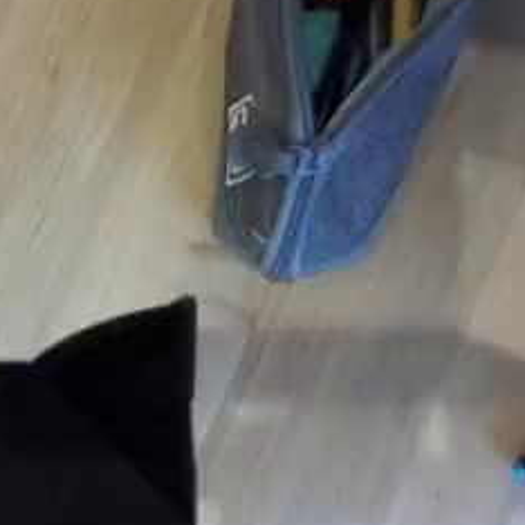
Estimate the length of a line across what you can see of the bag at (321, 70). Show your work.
Real span ≈ 9.6 cm
Edges: (224, 59), (443, 85)
Apparent span = √((443 − 224)² + (85 − 59)²) = 221 px
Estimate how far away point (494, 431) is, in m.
0.377
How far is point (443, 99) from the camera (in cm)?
39.9
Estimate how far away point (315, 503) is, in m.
0.381
